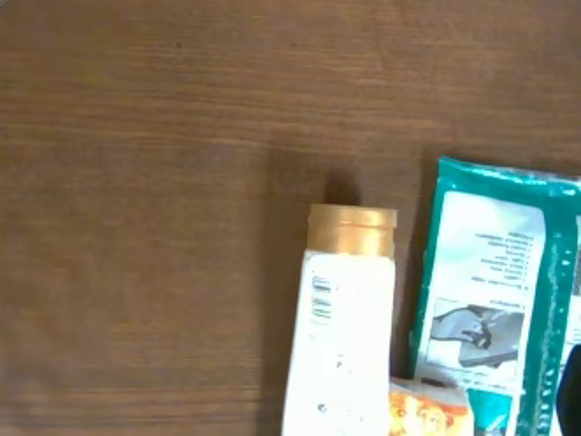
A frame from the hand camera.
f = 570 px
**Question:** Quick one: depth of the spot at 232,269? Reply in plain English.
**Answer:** Roughly 33.6 centimeters from the viewpoint.

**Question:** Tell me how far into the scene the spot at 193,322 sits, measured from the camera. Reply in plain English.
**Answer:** The spot at 193,322 sits about 33.4 centimeters away.

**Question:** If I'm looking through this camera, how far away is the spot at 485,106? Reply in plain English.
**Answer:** Close to 35.6 centimeters.

